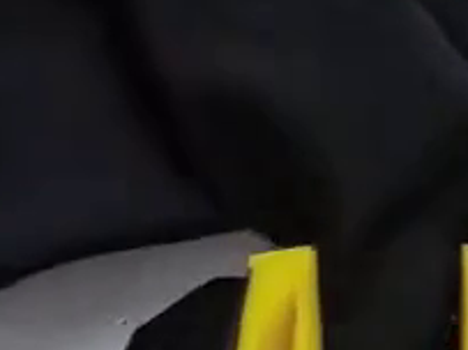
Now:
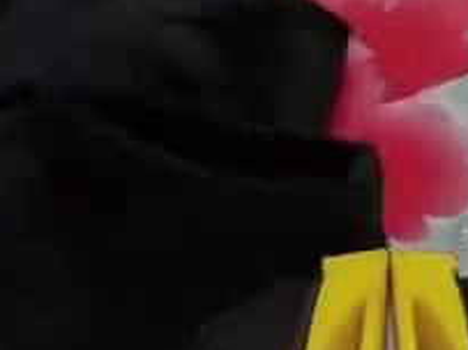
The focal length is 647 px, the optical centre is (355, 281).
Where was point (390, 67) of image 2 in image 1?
out of view
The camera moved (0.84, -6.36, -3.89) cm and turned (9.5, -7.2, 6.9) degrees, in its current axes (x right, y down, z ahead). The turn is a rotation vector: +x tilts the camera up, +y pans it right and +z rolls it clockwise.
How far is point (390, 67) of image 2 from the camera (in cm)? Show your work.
Same point in image 1: out of view, so can't triangulate
Estimated depth ≈ 27.5 cm
